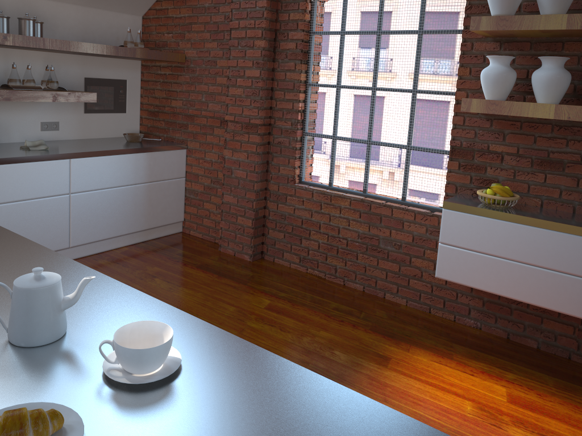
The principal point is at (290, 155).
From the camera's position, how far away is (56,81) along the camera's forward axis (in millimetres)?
3926

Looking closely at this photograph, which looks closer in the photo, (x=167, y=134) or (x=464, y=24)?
(x=464, y=24)

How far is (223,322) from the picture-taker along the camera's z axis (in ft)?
10.2

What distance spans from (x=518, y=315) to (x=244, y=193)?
7.25 ft

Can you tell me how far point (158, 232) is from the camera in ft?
15.2

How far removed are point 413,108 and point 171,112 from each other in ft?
8.03

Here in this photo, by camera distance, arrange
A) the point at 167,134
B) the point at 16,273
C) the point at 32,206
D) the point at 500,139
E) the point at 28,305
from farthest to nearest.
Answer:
the point at 167,134 → the point at 32,206 → the point at 500,139 → the point at 16,273 → the point at 28,305

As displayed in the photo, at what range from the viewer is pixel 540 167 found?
9.70ft

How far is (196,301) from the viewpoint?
3376 mm

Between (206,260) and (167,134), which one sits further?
(167,134)

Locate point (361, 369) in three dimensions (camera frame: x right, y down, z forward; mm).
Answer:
(378, 1153, 2690)

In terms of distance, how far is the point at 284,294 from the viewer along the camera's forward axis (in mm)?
3588

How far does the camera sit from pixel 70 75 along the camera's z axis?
4.49m

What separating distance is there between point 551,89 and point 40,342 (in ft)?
8.51

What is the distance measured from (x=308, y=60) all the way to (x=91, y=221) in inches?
85.9

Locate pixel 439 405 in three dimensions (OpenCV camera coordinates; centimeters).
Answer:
(72, 121, 242)

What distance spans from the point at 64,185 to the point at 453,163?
285cm

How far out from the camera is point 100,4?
457cm

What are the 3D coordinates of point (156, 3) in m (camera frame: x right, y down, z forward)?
(-1.31, -1.48, 4.88)

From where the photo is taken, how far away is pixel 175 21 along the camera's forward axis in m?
4.73

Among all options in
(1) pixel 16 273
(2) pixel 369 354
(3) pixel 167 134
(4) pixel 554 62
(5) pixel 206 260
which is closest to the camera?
(1) pixel 16 273

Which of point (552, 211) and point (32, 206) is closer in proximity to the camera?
point (552, 211)

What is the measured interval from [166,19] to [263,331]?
3144mm
